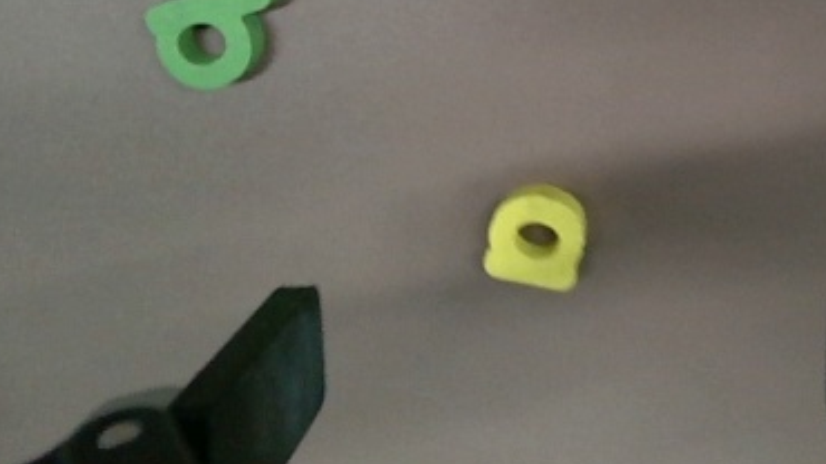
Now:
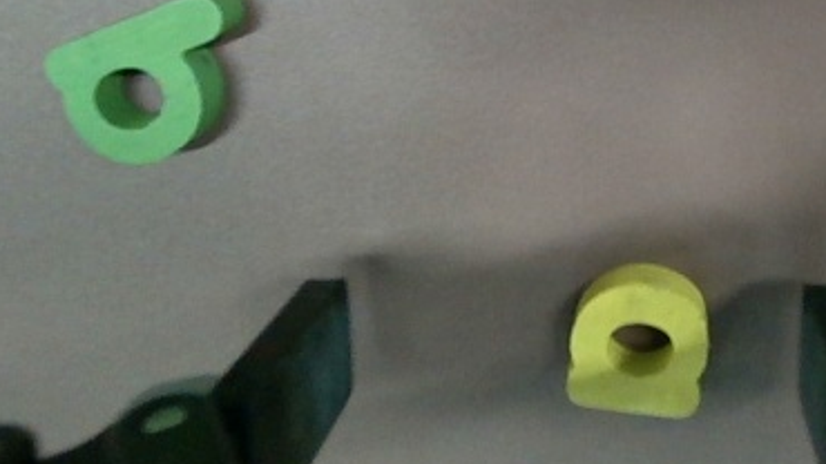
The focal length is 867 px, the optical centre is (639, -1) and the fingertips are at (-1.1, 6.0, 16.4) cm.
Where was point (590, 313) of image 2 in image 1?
[504, 214]
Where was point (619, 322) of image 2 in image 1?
[524, 221]
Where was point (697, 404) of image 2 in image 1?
[575, 282]
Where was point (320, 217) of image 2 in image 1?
[324, 135]
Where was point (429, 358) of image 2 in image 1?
[390, 238]
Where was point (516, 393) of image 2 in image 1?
[449, 266]
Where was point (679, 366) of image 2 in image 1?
[563, 255]
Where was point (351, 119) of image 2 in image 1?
[351, 70]
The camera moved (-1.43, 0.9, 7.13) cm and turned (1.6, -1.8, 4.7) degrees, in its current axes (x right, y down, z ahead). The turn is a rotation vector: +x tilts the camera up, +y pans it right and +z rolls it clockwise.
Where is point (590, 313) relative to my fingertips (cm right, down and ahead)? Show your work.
Same point in image 1: (504, 214)
Lens distortion: small
Without the rotation = (504, 214) rotated by (-1.6, 1.8, -4.7) degrees = (550, 248)
Parallax in y = 248 - 313 = -65 px
Pixels from centre = 248 - (-1) = 249 px
Depth = (focal length * move down - pixels from centre * move ahead) / parallax = (867 * 0.9 - 249 * 7.13) / (-65) = (780.3 - 1775.37) / (-65) = -995.07 / (-65) = 15.3 cm
Right of the camera = (x - centre x) * depth / focal length = (590 - 639) * 15.3 / 867 = -0.9 cm
Down from the camera = (y - centre y) * depth / focal length = (313 - (-1)) * 15.3 / 867 = 5.5 cm
Offset = (right, down, depth) - fingertips = (-0.9, 5.5, 15.3) - (-1.1, 6.0, 16.4) = (0.2, -0.5, -1.1) cm
Would the fingertips close on that exact spot? yes
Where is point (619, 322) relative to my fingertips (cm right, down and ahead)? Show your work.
Same point in image 1: (524, 221)
Lens distortion: small
Without the rotation = (524, 221) rotated by (-1.6, 1.8, -4.7) degrees = (570, 254)
Parallax in y = 254 - 322 = -68 px
Pixels from centre = 254 - (-1) = 255 px
Depth = (focal length * move down - pixels from centre * move ahead) / parallax = (867 * 0.9 - 255 * 7.13) / (-68) = (780.3 - 1818.15) / (-68) = -1037.85 / (-68) = 15.3 cm
Right of the camera = (x - centre x) * depth / focal length = (619 - 639) * 15.3 / 867 = -0.4 cm
Down from the camera = (y - centre y) * depth / focal length = (322 - (-1)) * 15.3 / 867 = 5.7 cm
Offset = (right, down, depth) - fingertips = (-0.4, 5.7, 15.3) - (-1.1, 6.0, 16.4) = (0.7, -0.3, -1.1) cm
Would the fingertips close on that exact spot? yes
